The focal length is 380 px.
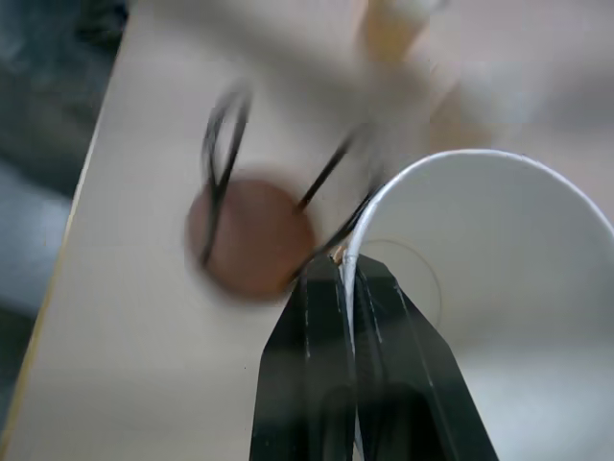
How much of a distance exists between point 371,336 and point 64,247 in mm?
261

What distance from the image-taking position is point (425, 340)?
64 millimetres

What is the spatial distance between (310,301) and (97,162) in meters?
0.270

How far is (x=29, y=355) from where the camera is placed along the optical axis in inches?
9.23

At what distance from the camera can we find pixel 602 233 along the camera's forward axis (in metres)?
0.096

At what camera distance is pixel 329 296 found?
72 mm

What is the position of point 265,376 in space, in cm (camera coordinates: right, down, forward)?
(-0.6, 2.4, 6.1)

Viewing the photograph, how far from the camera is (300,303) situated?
7.2 centimetres

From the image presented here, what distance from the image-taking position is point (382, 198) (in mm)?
85

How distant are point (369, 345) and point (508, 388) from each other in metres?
0.085

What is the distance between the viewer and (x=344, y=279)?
7.9 centimetres

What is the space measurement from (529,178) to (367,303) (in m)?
0.059

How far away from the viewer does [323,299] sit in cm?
7.2

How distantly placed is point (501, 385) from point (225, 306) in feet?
0.621

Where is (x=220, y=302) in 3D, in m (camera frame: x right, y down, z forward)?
(-0.058, 0.051, 0.270)

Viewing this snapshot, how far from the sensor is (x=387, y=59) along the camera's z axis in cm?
40.5

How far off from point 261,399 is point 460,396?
0.031 meters

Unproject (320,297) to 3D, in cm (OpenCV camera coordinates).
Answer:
(0.4, 1.3, 7.2)
